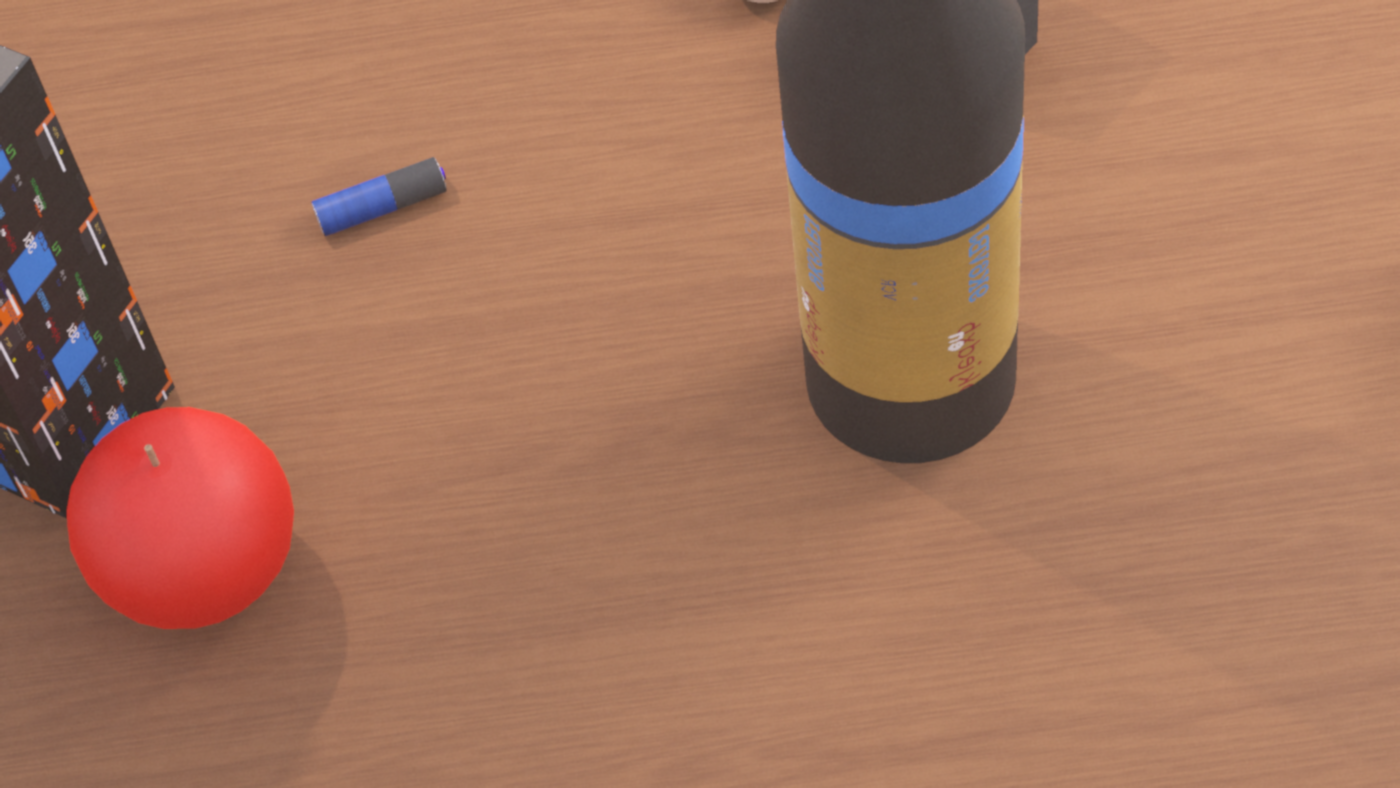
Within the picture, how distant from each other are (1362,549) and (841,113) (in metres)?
0.258

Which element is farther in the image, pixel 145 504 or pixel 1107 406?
pixel 1107 406

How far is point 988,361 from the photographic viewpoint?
0.930m

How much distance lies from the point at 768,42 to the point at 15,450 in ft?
1.097

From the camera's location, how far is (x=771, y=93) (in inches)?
41.89

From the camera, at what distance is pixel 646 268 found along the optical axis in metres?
1.022

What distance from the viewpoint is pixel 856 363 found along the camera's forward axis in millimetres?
922

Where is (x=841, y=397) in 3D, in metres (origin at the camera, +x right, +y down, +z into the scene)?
(0.049, 0.001, 0.947)

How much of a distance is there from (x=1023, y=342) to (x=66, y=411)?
341mm

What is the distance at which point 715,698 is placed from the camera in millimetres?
921

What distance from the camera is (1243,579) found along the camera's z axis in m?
0.929

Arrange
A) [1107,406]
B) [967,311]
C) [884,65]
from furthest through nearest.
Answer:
[1107,406] → [967,311] → [884,65]

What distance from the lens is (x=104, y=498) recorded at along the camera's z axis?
906 mm

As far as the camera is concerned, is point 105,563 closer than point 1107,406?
Yes

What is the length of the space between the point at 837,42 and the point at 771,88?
10.37 inches

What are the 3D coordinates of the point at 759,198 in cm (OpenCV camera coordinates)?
(2.3, -7.4, 103.6)

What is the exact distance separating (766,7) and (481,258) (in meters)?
0.160

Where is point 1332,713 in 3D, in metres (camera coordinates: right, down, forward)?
(0.208, 0.105, 0.899)

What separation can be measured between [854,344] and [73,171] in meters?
0.264

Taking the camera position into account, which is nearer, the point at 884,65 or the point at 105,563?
the point at 884,65

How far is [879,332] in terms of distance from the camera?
900mm

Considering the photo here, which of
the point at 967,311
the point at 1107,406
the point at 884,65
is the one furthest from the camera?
the point at 1107,406

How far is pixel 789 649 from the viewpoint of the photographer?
3.048 feet
